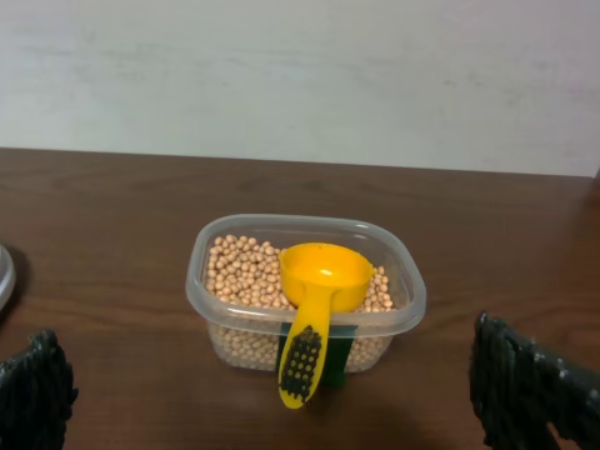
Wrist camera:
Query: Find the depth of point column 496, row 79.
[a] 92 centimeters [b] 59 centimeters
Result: b
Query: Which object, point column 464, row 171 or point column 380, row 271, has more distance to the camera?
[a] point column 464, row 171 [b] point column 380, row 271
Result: a
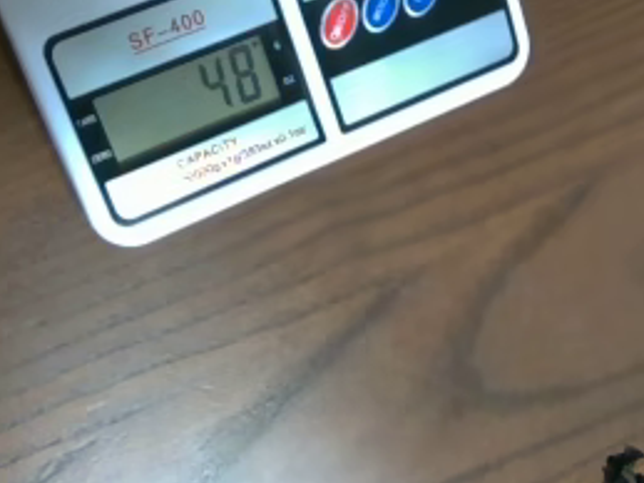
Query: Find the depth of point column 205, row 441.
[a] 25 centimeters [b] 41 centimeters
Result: a
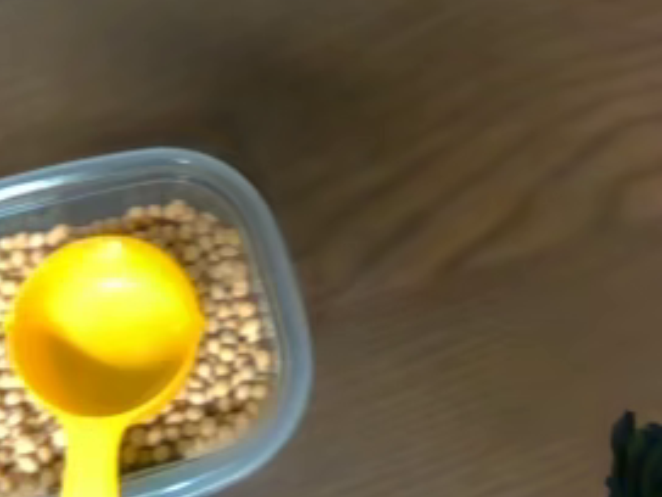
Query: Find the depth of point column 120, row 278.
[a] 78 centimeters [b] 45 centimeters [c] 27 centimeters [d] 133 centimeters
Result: c
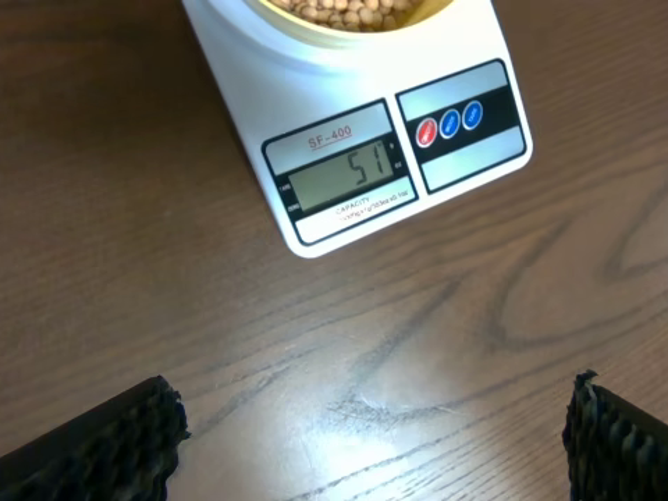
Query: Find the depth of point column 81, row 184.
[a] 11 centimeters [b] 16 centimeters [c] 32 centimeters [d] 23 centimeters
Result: d
